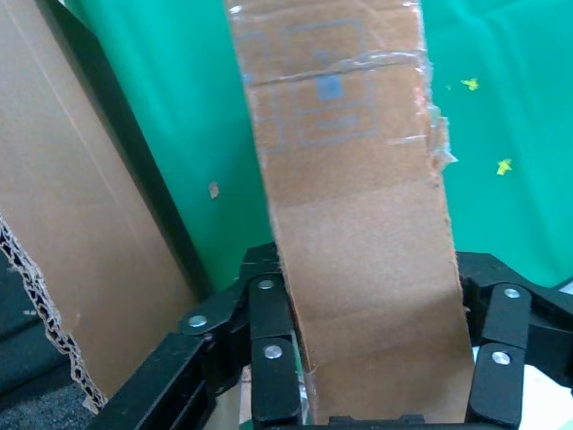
Q: distance between the surface at 496,197 and the surface at 383,160? Roughly is fine. approximately 11 in
For this image, determine the depth of the cardboard box @ 358,230. Roughly is fine. approximately 5 in
Estimate the distance that separates the surface at 454,47 and the cardboard box @ 358,230. Roughly is fine. approximately 12 in
Compare the surface at 496,197 with the surface at 376,17: which one is closer to the camera? the surface at 376,17
I need to know which of the surface at 454,47 and the surface at 418,199 is farther from the camera. the surface at 454,47
